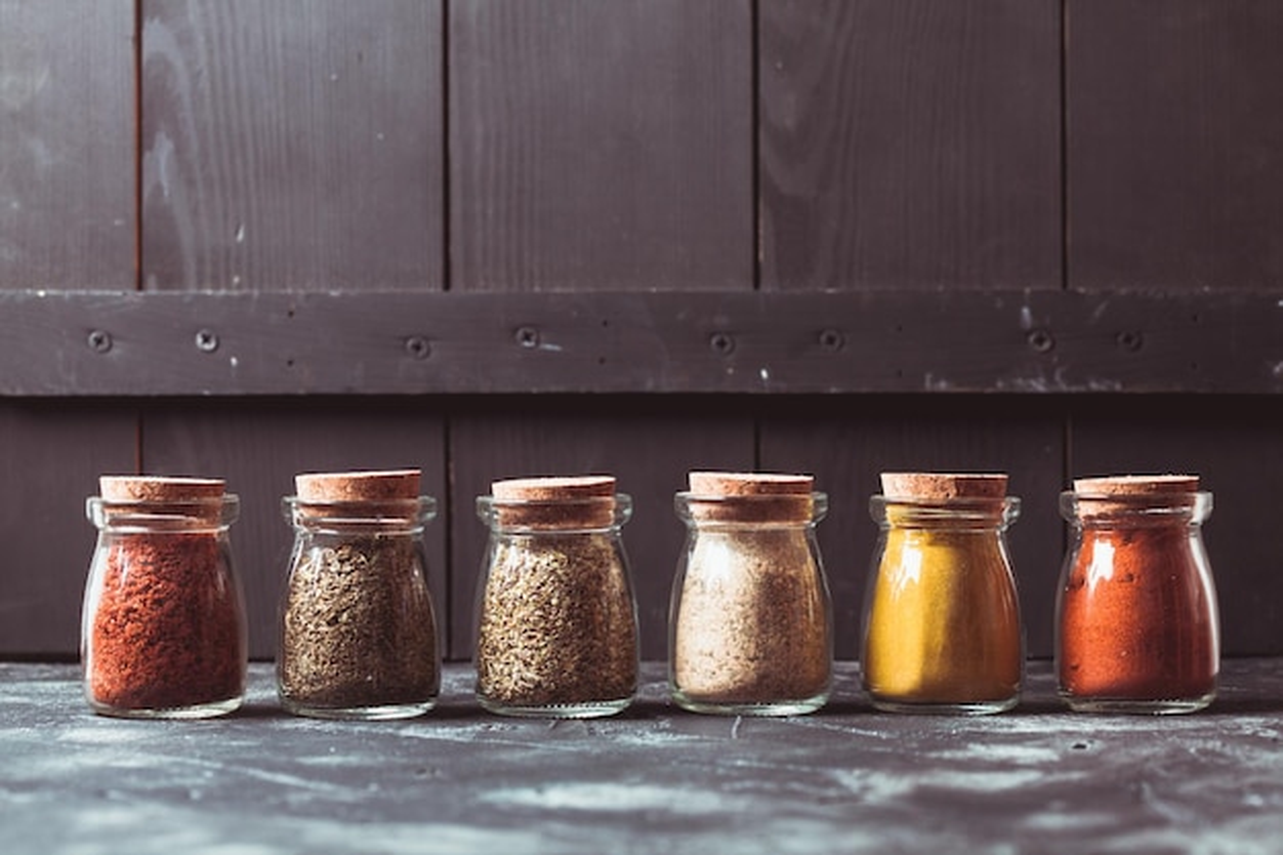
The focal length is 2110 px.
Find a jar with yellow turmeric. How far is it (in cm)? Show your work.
Position in the image: (943, 597)
Opposite edges: (941, 474), (943, 712)
Apparent size = sqrt((943 - 941)**2 + (712 - 474)**2) = 238 px
True size ~ 8.9 cm
Depth = focal length * true size / apparent size = 2110 * 8.9 / 238 = 78.9 cm
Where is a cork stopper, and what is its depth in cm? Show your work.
Position in the image: (556, 501)
Opposite edges: (494, 501), (613, 503)
Apparent size = sqrt((613 - 494)**2 + (503 - 501)**2) = 119 px
True size ~ 4.4 cm
Depth = focal length * true size / apparent size = 2110 * 4.4 / 119 = 78.0 cm
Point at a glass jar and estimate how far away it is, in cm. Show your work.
Position in the image: (359, 599)
Opposite edges: (357, 718), (359, 472)
Apparent size = sqrt((359 - 357)**2 + (718 - 472)**2) = 246 px
True size ~ 9.1 cm
Depth = focal length * true size / apparent size = 2110 * 9.1 / 246 = 78.1 cm
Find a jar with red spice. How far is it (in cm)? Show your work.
Position in the image: (162, 601)
Opposite edges: (160, 478), (167, 716)
Apparent size = sqrt((167 - 160)**2 + (716 - 478)**2) = 238 px
True size ~ 8.8 cm
Depth = focal length * true size / apparent size = 2110 * 8.8 / 238 = 78.0 cm
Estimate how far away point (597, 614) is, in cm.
77.8
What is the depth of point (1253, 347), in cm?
92.9
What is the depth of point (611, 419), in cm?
94.9
